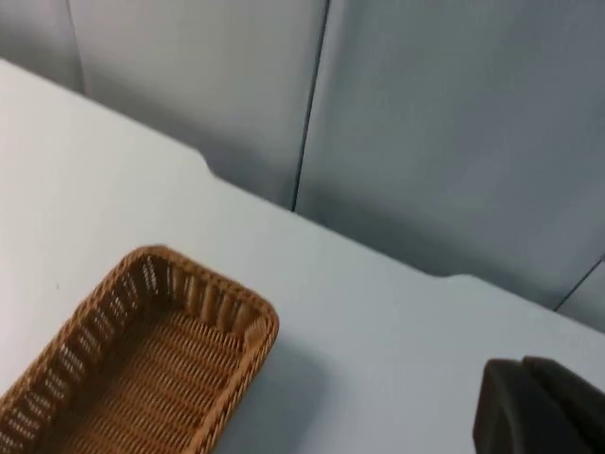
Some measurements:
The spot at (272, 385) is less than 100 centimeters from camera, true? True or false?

True

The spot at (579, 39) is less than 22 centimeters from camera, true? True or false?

False

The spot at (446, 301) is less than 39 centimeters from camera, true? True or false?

False

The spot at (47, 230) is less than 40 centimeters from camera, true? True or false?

False

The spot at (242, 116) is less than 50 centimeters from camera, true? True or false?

False

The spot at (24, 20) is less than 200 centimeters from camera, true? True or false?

True

